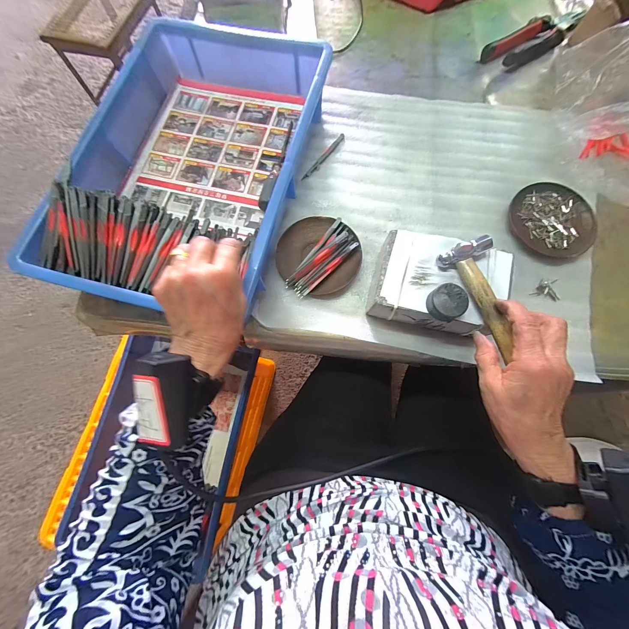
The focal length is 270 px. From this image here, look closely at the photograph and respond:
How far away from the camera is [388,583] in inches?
7.49

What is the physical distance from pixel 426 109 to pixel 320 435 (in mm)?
544

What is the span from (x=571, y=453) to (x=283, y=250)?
1.228 ft

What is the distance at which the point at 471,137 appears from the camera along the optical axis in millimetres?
428

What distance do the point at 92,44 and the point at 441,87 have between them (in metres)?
1.081

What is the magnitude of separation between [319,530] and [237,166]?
482mm

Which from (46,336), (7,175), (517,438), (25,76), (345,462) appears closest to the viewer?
(517,438)

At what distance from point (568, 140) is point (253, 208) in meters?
0.456

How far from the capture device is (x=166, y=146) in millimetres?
441

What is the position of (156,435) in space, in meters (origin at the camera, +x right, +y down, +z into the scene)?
(-0.114, 0.087, 0.195)

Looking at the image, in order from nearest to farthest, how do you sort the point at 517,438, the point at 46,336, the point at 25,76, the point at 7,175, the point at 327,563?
1. the point at 327,563
2. the point at 517,438
3. the point at 46,336
4. the point at 7,175
5. the point at 25,76

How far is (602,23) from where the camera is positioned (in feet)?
1.416

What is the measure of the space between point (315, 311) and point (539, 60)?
605 mm

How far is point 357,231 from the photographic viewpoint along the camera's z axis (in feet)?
1.277

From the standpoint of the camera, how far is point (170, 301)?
9.18 inches

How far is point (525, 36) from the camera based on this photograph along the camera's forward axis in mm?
471

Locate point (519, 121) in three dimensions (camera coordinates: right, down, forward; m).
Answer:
(0.326, -0.306, 0.431)

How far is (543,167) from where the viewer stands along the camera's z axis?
1.297 ft

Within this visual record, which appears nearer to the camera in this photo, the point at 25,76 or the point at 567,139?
the point at 567,139

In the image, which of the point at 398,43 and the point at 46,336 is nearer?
the point at 398,43

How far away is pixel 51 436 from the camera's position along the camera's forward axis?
2.809ft

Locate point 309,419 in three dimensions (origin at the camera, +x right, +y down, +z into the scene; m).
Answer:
(-0.007, 0.153, 0.397)
